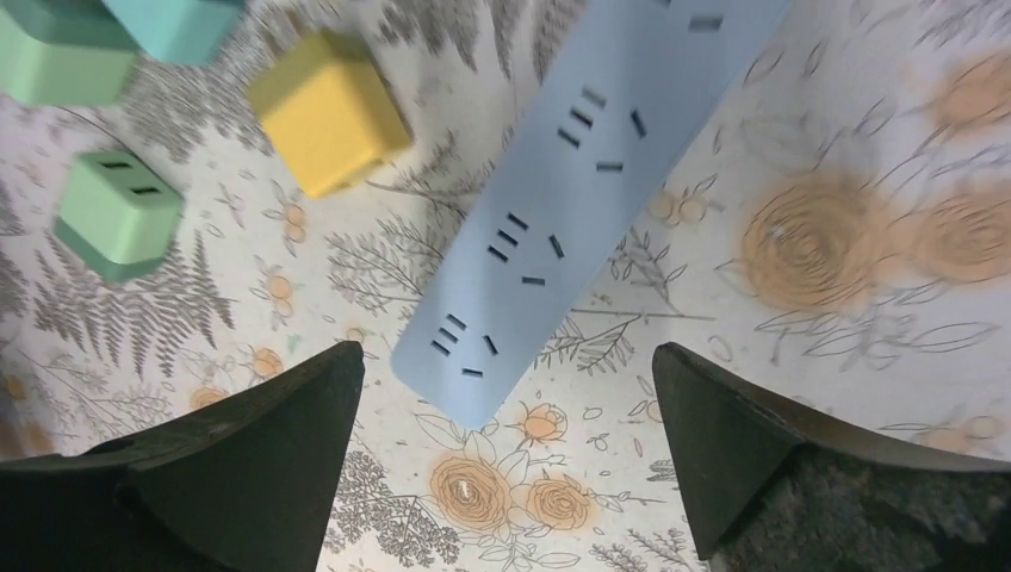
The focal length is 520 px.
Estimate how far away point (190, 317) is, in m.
0.260
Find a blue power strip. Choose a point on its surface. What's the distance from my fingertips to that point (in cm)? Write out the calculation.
Where the fingertips would meet: pixel (507, 355), depth: about 14.9 cm
Blue power strip: pixel (572, 203), depth: about 15.2 cm
Forward = object depth - fingertip depth = 15.2 - 14.9 = 0.3 cm
Right of the fingertips: about 1.9 cm
Down from the fingertips: about -4.4 cm
Total distance = sqrt(forward^2 + right^2 + down^2) = sqrt(0.3^2 + 1.9^2 + (-4.4)^2) = 4.8 cm
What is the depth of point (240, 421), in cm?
8.7
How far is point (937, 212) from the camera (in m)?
0.147
